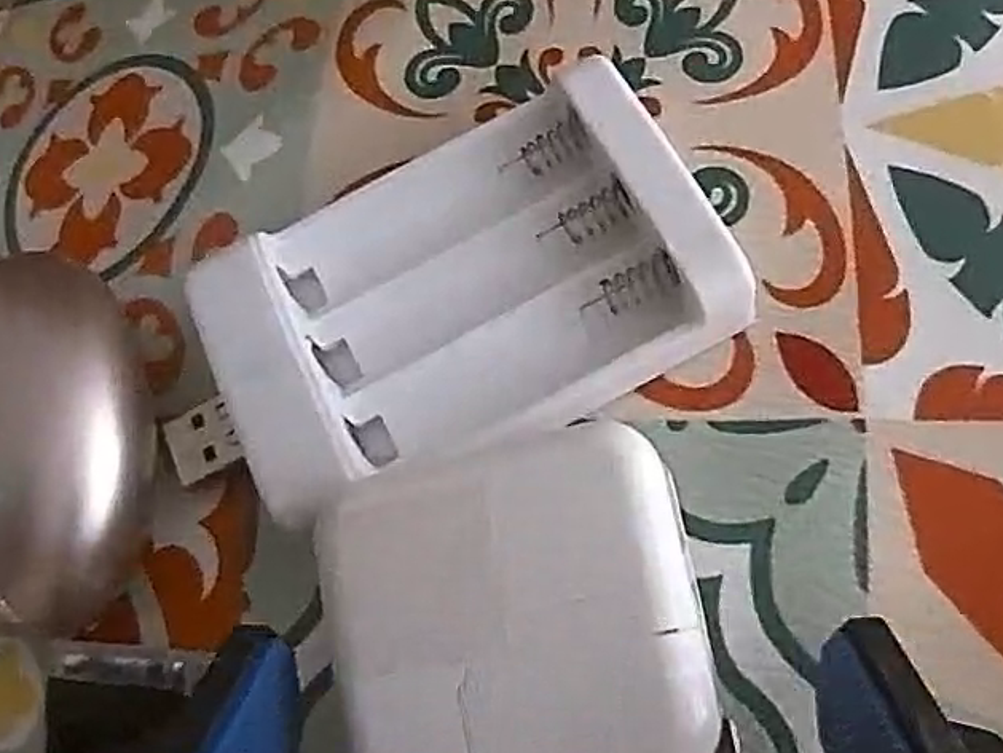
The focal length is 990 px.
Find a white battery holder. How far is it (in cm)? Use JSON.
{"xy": [542, 262], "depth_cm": 14.4}
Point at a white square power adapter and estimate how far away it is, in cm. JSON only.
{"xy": [517, 629], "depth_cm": 10.7}
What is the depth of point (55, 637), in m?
0.133
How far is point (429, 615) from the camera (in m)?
0.110
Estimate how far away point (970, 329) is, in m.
0.138
